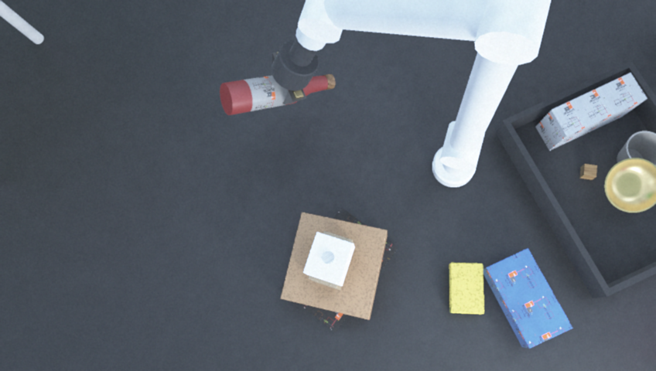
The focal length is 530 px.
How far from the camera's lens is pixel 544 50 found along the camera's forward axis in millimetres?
1233

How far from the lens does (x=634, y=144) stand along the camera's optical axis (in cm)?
113.1

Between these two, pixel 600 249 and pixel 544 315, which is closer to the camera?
pixel 544 315

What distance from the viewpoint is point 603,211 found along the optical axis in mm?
1128

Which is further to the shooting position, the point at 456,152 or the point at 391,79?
the point at 391,79

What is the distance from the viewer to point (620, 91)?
1.07 m

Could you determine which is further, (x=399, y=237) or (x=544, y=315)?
(x=399, y=237)

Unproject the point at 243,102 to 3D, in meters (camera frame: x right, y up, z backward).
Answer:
(-0.155, 0.152, -0.981)

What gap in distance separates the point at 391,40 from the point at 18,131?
947mm

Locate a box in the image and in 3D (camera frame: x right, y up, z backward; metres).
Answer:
[526, 299], at (0.388, -0.223, -1.047)

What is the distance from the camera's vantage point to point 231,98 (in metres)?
0.97

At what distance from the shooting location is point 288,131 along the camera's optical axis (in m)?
1.25

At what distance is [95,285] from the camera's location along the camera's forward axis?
120.9 cm

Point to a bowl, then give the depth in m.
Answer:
[632, 185], 1.080 m

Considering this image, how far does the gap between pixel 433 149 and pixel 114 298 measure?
2.588ft

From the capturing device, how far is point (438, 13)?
0.65m

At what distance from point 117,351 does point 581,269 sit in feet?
3.25

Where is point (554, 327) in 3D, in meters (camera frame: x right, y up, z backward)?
(0.435, -0.273, -1.029)

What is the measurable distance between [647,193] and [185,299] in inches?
38.92
